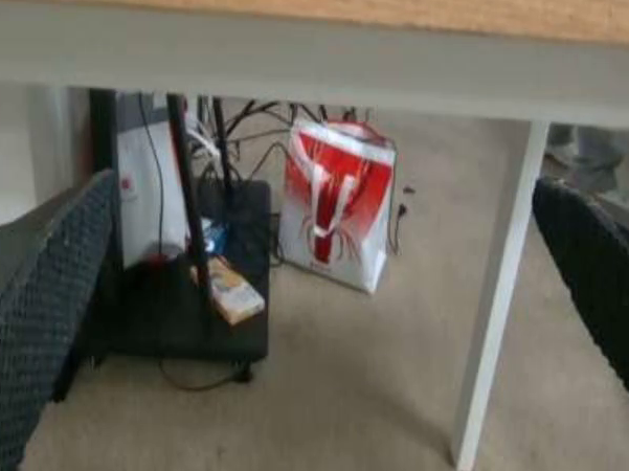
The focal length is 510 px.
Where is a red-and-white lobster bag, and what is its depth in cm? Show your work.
Pixel: (341, 164)
Edges: (284, 199), (389, 210)
Span in the image = sqrt((389 - 284)^2 + (210 - 199)^2) = 106 px
Actual span: about 28.7 cm
Distance = focal length * actual span / span in the image = 510 * 28.7 / 106 = 138.1 cm
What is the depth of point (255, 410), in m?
1.044
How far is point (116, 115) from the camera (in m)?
1.073
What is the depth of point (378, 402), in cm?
108.5
